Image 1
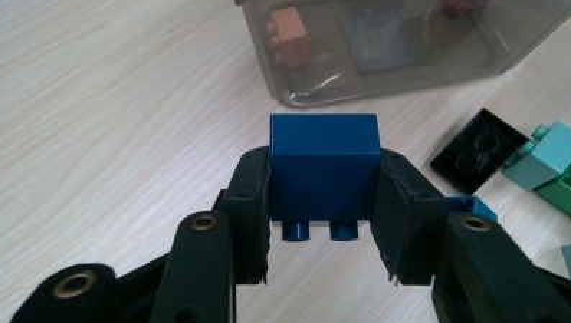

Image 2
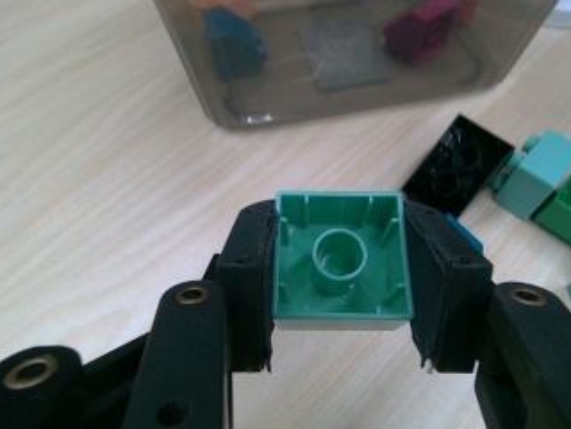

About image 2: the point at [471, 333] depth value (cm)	7.4
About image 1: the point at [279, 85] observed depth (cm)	20.9
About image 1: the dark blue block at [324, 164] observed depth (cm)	9.4
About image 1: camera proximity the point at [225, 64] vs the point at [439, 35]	point at [439, 35]
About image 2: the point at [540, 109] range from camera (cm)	23.2
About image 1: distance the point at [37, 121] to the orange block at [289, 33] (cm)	22.5
